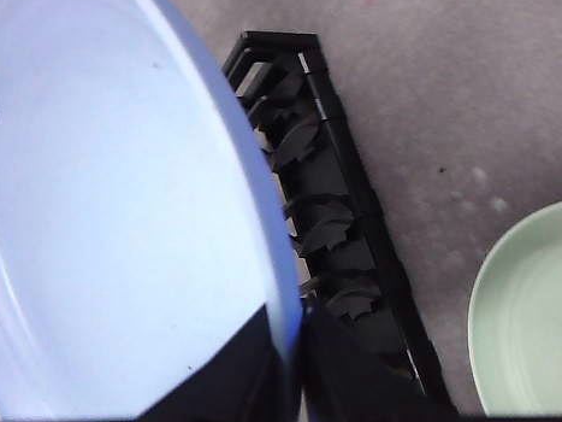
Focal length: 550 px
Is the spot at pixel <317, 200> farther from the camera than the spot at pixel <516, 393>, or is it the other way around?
Probably the spot at pixel <317, 200>.
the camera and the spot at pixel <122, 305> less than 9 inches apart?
yes
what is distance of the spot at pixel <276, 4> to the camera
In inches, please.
The spot at pixel <276, 4> sits about 22.4 inches away.
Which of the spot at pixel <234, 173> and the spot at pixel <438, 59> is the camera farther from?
That would be the spot at pixel <438, 59>.
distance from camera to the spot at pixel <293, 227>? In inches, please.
Depth: 21.6 inches.
